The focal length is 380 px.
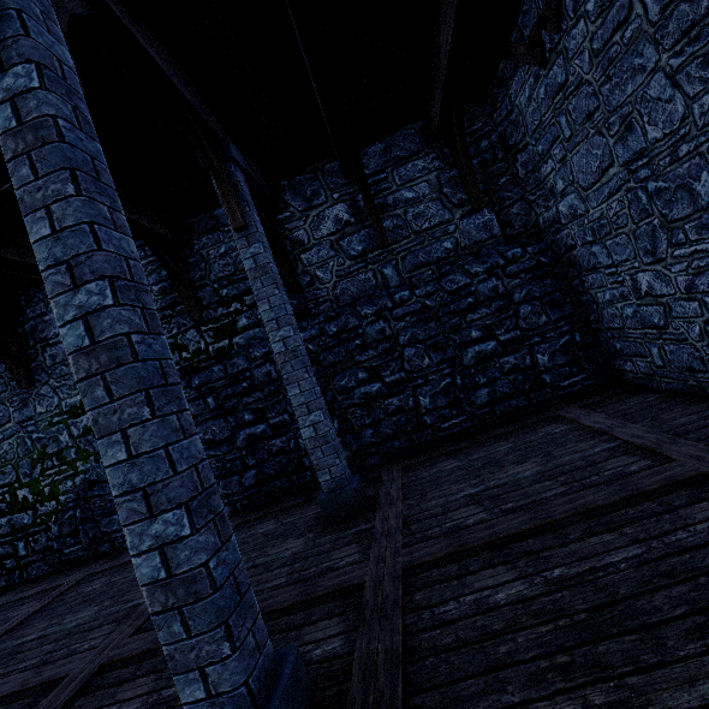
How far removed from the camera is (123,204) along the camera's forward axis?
20.9 ft

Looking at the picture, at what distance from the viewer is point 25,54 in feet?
6.75

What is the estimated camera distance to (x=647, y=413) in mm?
4796

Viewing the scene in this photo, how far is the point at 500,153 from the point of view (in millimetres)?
7250

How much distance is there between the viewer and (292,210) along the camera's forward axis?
7.78 metres

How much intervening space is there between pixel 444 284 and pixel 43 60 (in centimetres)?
611

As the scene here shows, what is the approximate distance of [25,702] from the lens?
3642 mm

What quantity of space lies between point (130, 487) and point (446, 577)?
2423 mm

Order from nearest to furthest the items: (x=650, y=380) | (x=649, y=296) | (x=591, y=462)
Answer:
(x=591, y=462), (x=649, y=296), (x=650, y=380)

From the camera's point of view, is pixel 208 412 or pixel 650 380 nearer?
pixel 650 380

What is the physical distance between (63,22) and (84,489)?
8618mm

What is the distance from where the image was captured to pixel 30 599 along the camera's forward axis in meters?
7.02

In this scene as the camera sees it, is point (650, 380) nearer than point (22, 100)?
No

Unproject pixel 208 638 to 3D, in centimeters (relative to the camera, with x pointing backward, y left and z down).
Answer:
(-192, 71, 138)

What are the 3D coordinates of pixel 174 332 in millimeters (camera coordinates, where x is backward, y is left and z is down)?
(-8217, 3765, -477)

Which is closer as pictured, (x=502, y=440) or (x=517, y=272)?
(x=502, y=440)

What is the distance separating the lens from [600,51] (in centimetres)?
434

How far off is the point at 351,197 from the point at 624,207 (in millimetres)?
4672

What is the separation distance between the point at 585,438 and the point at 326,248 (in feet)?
18.2

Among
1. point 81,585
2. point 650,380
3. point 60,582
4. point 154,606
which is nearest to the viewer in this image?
point 154,606

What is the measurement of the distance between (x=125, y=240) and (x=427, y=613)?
3.13m

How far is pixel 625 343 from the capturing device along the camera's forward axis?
598cm

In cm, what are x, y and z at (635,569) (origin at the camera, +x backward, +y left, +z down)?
(-240, -179, 136)
